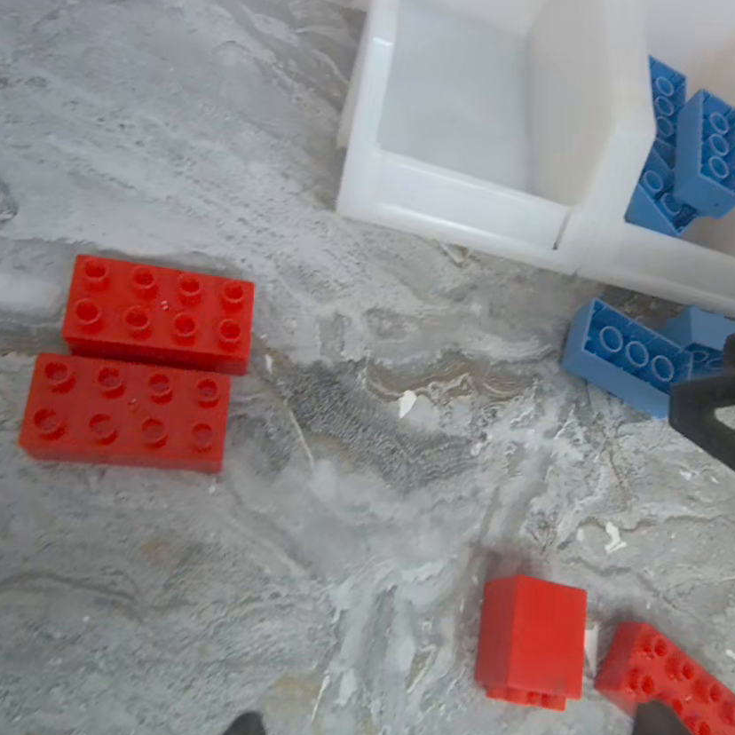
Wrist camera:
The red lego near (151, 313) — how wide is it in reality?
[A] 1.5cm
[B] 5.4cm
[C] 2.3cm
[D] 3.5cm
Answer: D
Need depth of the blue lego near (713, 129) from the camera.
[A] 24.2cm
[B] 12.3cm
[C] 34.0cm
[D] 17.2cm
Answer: C
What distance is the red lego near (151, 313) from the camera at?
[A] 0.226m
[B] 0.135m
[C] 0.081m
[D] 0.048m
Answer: A
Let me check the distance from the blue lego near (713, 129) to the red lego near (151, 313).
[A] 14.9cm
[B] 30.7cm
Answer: B
